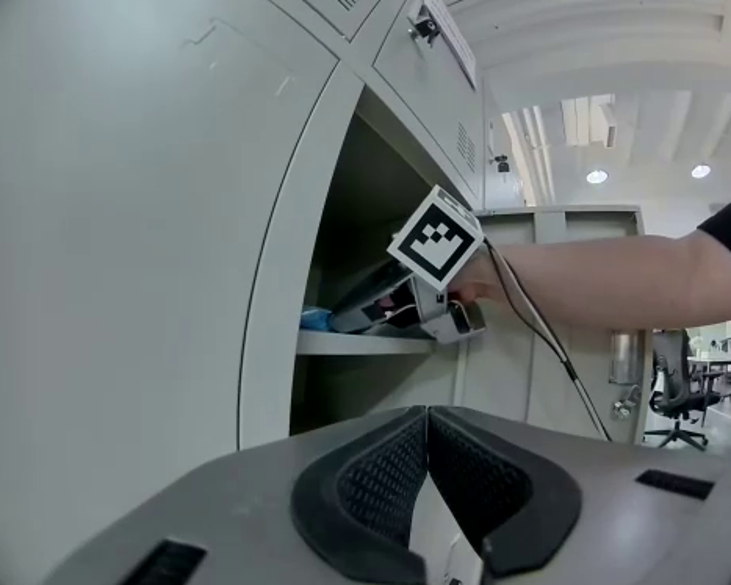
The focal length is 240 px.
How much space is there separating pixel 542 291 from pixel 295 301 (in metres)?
0.232

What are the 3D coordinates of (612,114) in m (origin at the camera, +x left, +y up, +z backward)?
(-4.360, 3.455, -2.226)

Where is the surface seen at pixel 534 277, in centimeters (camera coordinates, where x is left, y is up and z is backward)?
(-17.3, 1.6, -20.4)

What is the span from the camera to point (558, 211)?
250 mm

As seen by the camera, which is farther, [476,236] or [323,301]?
[323,301]

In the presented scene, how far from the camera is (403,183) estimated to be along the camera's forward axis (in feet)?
0.998

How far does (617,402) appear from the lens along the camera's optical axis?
0.548ft

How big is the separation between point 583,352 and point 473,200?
10.97 inches

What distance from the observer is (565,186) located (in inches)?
169.17

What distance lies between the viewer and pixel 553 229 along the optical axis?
9.92 inches

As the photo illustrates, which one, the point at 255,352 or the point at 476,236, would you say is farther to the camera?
the point at 476,236

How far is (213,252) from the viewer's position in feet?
0.352

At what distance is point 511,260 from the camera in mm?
219

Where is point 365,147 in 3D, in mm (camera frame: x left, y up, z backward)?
(6, 162, -244)

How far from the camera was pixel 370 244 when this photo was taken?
1.684 feet

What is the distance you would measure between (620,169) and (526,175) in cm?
236.7

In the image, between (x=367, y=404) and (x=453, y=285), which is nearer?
(x=453, y=285)

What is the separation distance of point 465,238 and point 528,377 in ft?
0.684

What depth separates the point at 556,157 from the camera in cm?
378.7

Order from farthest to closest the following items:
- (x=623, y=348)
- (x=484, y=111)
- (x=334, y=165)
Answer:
(x=484, y=111) → (x=623, y=348) → (x=334, y=165)

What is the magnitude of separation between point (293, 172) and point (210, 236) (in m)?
0.060

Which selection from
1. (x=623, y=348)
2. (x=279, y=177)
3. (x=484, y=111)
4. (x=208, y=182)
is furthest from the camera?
(x=484, y=111)

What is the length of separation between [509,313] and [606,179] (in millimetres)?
7016
